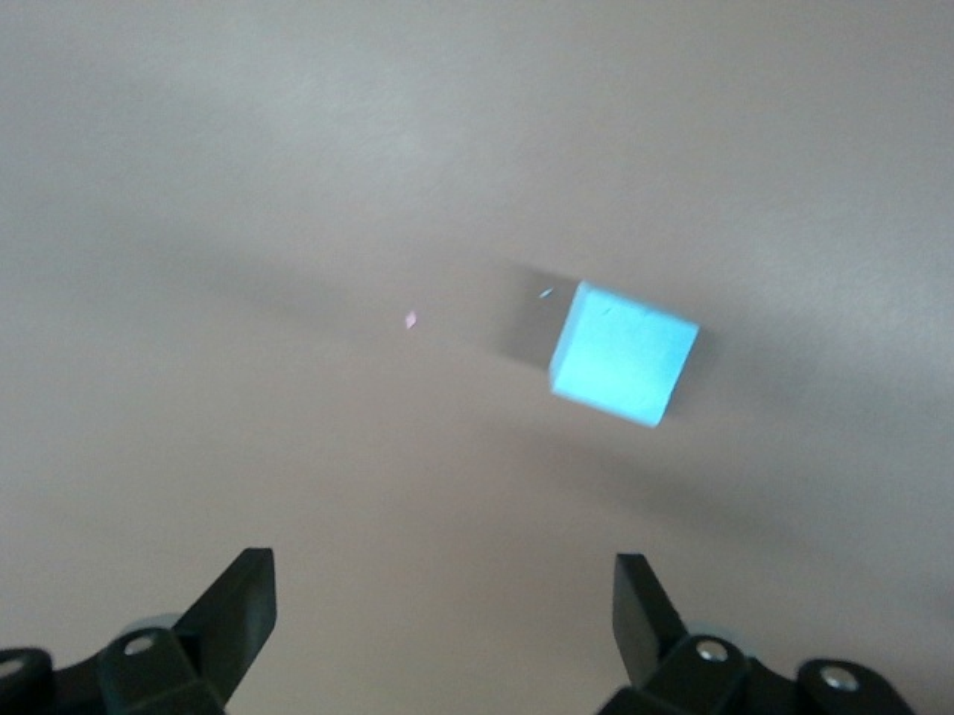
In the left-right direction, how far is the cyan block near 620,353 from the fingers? Right by 0.085m
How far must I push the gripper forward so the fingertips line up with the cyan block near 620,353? 0.153m
